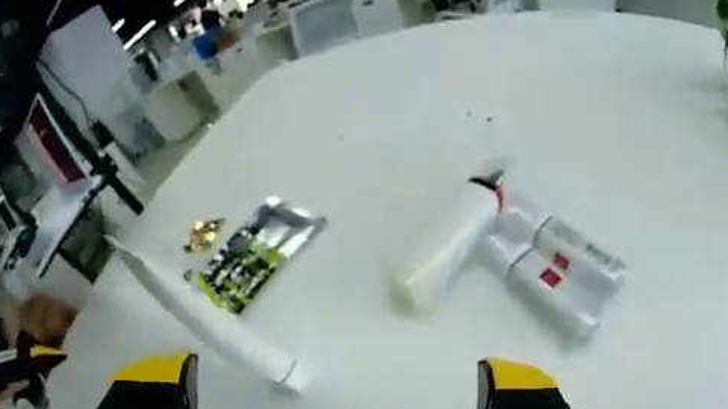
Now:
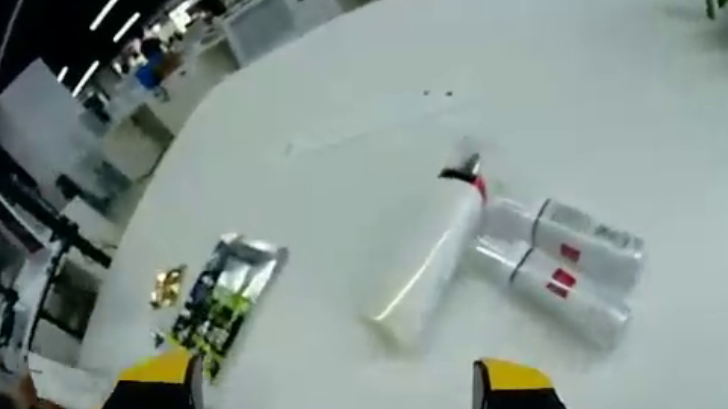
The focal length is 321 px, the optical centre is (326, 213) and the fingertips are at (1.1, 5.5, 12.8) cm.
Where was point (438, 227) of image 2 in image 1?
[459, 221]
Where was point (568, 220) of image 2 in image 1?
[564, 234]
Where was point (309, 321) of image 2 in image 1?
[336, 279]
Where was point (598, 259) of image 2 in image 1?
[582, 270]
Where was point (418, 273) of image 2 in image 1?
[438, 249]
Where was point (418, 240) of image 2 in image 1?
[442, 228]
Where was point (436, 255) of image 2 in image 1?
[454, 238]
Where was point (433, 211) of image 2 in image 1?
[457, 208]
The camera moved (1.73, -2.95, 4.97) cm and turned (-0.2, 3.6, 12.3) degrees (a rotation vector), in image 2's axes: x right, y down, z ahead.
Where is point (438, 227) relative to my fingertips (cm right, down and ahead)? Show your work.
Match in image 1: (459, 221)
Lens distortion: too large to triangulate
Depth by eye ≈ 20.7 cm
Right of the camera ≈ 7.6 cm
Down from the camera ≈ 0.9 cm
From the fingertips = (right, down, depth) − fingertips = (7.6, 0.9, 20.7) − (1.1, 5.5, 12.8) = (6.5, -4.6, 7.9) cm
Between the fingers? no
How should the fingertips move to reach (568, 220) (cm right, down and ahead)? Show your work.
Match in image 1: (564, 234)
Lens distortion: too large to triangulate
Depth by eye ≈ 16.5 cm
Right of the camera ≈ 15.8 cm
Down from the camera ≈ 0.4 cm
From the fingertips = (right, down, depth) − fingertips = (15.8, 0.4, 16.5) − (1.1, 5.5, 12.8) = (14.7, -5.1, 3.7) cm
Between the fingers? no
